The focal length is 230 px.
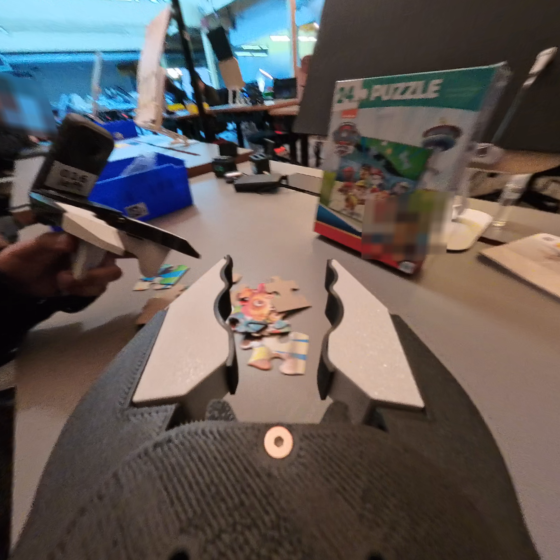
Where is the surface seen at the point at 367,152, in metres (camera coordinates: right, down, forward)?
(0.116, -0.168, 0.311)

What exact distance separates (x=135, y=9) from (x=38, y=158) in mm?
5905

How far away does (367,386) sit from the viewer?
65 mm

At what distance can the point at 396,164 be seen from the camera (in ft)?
0.944

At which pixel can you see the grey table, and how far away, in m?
[257,230], 0.466 m

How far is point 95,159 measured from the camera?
260 mm

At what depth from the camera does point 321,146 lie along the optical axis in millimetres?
1981

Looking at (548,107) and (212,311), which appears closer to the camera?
(212,311)

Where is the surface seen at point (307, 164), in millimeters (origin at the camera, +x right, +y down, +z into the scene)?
(295, -1249, 2544)

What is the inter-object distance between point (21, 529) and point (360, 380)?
10.25 inches

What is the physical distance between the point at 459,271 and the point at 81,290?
1.507 ft

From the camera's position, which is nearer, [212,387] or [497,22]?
[212,387]

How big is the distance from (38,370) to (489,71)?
533 millimetres

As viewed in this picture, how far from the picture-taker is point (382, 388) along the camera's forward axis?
6.4 centimetres

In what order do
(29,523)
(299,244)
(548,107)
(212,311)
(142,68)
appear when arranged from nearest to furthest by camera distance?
(29,523) → (212,311) → (548,107) → (299,244) → (142,68)

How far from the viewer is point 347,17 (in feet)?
1.197

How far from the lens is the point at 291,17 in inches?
195.87

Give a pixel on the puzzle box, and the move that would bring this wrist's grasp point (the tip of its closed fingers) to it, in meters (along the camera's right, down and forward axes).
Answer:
(394, 157), offset (0.140, -0.135, 0.135)

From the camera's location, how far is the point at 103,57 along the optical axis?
4.630 metres
